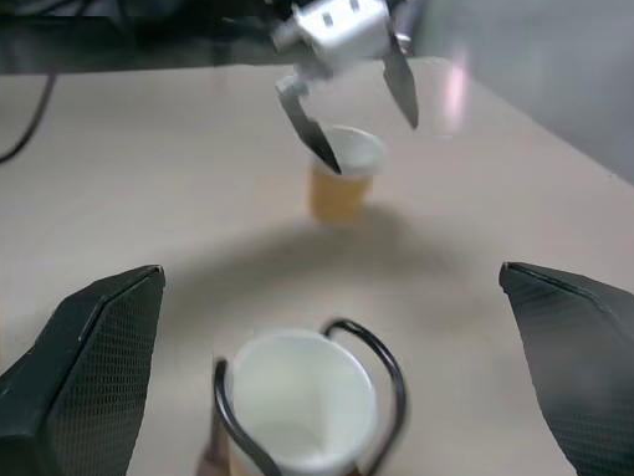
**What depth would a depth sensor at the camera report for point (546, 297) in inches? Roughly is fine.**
4 in, roughly.

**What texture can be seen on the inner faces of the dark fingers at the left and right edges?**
They have a fine, mesh-like or ribbed texture.

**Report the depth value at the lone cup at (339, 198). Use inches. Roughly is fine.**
The depth is 19 in.

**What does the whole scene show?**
Two cups with pale insides stand on a light surface, one close to the camera and one farther back. Dark gripper fingers reach in from the left and right edges, and curved black prongs sit around the nearer cup. Another gripper-like device with dark fingers is at the top, near the farther cup.

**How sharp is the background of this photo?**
The background is blurry and out of focus.

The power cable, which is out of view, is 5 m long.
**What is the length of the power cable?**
The power cable is 5 m long.

